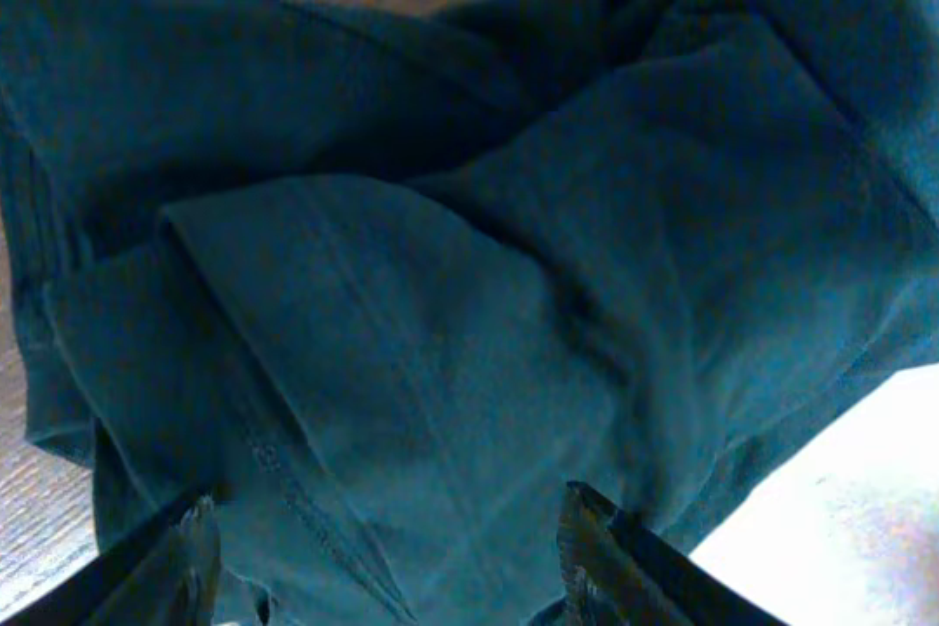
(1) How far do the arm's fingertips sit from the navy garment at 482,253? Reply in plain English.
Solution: About 2.3 inches straight-line.
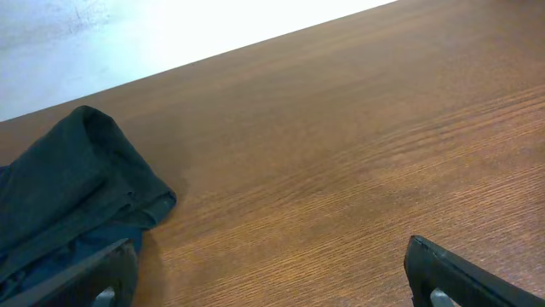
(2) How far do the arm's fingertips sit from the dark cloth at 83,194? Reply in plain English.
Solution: About 9.8 inches straight-line.
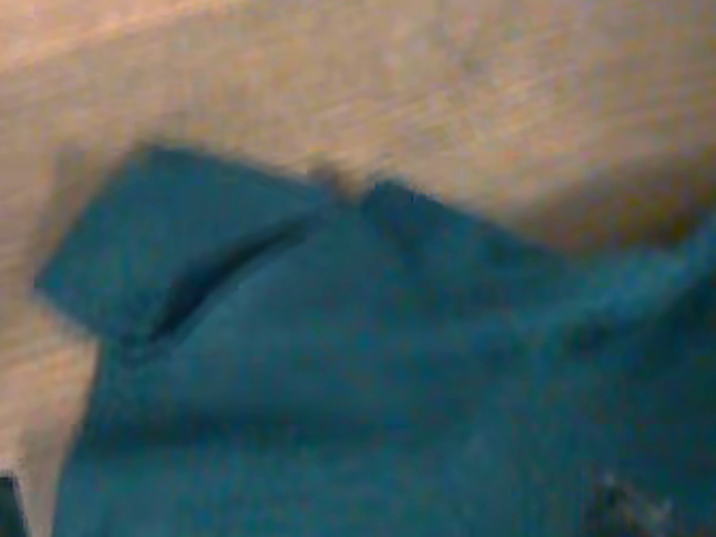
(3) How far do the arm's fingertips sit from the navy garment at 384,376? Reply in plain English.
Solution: About 3.8 inches straight-line.
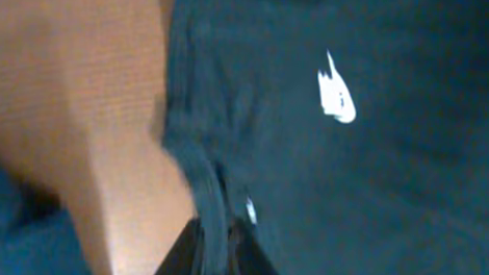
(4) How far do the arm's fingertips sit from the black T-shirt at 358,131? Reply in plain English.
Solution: About 8.0 inches straight-line.
